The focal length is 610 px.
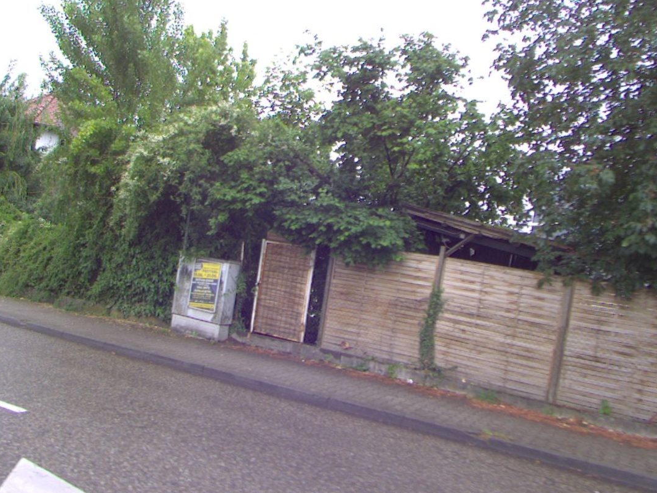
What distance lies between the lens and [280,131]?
1148cm

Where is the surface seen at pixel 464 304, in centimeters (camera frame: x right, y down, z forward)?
(208, 87, 942)

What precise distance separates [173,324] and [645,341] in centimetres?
770

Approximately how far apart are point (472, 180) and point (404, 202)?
2.30 meters

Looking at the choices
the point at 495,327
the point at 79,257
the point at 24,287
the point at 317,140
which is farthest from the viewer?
the point at 24,287

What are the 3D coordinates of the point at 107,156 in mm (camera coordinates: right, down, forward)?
(-4540, -1782, 12301)

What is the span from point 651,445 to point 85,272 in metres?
10.5

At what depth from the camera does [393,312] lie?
9.89 meters

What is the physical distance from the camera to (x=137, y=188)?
10172 millimetres

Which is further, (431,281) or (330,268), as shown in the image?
(330,268)

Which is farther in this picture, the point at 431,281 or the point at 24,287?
the point at 24,287

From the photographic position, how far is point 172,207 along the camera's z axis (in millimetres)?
11158

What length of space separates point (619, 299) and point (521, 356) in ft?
5.01

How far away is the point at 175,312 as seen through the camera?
11214mm

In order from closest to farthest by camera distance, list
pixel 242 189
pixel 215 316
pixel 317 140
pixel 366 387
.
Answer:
pixel 366 387 < pixel 242 189 < pixel 215 316 < pixel 317 140

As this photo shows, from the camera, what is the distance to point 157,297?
11588 millimetres

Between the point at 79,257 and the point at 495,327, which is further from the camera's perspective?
the point at 79,257

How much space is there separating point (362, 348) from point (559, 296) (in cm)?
314

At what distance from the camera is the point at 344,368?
9.89m

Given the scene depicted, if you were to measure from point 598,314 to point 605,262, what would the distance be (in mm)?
706

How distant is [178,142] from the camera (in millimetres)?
9805

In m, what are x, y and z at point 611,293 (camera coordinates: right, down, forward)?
(3.90, 0.64, 8.60)

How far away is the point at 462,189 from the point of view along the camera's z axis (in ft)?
41.2
